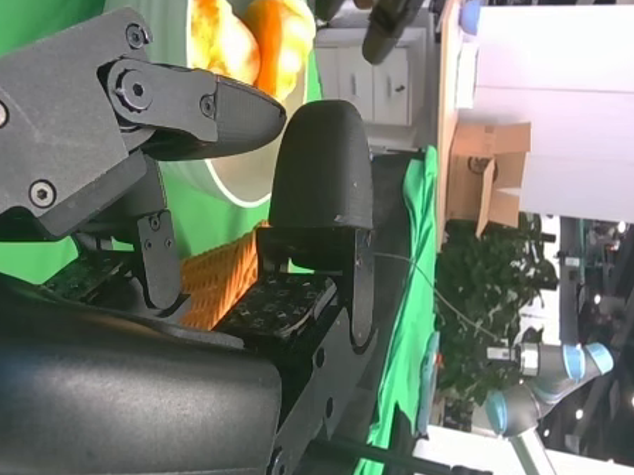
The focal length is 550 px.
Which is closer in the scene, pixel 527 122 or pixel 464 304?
pixel 527 122

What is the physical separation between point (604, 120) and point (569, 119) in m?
0.15

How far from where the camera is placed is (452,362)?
4056 millimetres

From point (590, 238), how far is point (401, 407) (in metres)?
5.14

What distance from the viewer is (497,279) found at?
451.7 cm

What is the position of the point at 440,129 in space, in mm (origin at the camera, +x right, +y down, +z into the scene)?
(477, -419, 2154)

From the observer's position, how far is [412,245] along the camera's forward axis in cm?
124.2

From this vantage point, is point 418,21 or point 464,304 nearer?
point 418,21

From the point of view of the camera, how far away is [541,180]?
2.78 m

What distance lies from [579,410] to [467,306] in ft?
6.03

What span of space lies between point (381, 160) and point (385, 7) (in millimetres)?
1025

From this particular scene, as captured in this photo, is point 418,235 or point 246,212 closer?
point 246,212

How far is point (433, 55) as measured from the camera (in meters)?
2.18

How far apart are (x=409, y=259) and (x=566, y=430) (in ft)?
16.18

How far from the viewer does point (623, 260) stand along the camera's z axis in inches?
221.88

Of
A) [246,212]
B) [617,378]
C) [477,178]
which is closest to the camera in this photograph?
[246,212]

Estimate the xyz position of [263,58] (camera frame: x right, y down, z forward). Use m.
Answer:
(-0.036, -0.122, 0.373)

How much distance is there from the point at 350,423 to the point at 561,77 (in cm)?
203.5

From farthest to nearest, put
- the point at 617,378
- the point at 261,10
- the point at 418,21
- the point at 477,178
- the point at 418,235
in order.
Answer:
the point at 617,378
the point at 477,178
the point at 418,21
the point at 418,235
the point at 261,10

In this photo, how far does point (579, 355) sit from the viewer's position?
1252mm

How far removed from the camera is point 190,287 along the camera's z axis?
39.9 centimetres

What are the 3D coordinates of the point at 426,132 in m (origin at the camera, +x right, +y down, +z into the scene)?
(0.475, -0.459, 2.418)

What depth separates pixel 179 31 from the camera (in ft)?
0.89
